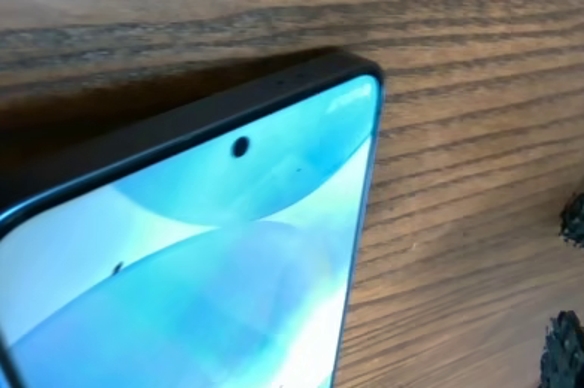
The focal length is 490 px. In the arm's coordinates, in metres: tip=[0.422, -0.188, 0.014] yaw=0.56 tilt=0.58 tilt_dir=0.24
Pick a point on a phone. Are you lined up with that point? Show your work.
Phone: at (151, 255)
Going straight down, the gripper lands at: (285, 300)
Offset right in the picture ≈ -0.024 m
Offset up in the picture ≈ 0.030 m
Picture right, in the arm's axes = (cos(yaw), sin(yaw)) = (cos(0.56), sin(0.56)) = (0.847, 0.531)
Picture up, in the arm's axes = (-sin(yaw), cos(yaw)) = (-0.531, 0.847)
Move = offset right × picture right + offset up × picture up = -0.024 × (0.847, 0.531) + 0.030 × (-0.531, 0.847) = (-0.036, 0.013) m
Target = tip + move = (0.422, -0.188) + (-0.036, 0.013) = (0.386, -0.175) m
Length of the move = √((-0.036)² + 0.013²) = 0.038 m
Lined up (within 0.02 m)? 0.038 ≥ 0.02, so no
